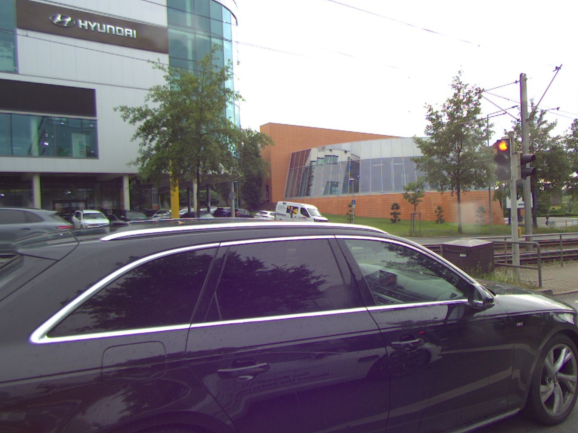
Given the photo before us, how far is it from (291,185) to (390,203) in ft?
73.3

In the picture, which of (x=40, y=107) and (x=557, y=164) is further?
(x=557, y=164)

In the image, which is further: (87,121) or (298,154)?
(298,154)

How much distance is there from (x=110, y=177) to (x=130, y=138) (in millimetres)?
9603

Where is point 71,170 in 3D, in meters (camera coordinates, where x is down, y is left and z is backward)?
(-3.96, 19.48, -37.30)

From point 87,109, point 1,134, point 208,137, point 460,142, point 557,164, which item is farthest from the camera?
point 557,164

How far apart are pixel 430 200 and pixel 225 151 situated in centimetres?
3581

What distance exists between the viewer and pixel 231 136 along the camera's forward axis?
2350 centimetres

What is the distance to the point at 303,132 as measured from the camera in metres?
66.7

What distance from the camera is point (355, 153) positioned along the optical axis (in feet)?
181

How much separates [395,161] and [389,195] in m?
14.4

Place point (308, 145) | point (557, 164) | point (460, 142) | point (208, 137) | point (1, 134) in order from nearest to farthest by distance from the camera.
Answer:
point (208, 137), point (1, 134), point (460, 142), point (557, 164), point (308, 145)

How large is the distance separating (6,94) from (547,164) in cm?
4749

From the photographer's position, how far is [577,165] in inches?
1771

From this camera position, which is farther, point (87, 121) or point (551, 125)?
point (551, 125)

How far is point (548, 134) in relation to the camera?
41.7 meters

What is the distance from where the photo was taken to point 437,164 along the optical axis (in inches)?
1383

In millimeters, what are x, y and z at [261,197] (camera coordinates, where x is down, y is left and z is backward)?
(-2879, 4314, -64905)

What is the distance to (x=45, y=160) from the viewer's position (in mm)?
29997

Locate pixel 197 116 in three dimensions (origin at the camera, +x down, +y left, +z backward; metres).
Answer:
(-5.46, 5.14, -23.11)

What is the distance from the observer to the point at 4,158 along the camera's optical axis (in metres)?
28.8

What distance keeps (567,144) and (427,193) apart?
57.9 ft

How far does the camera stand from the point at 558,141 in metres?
42.4
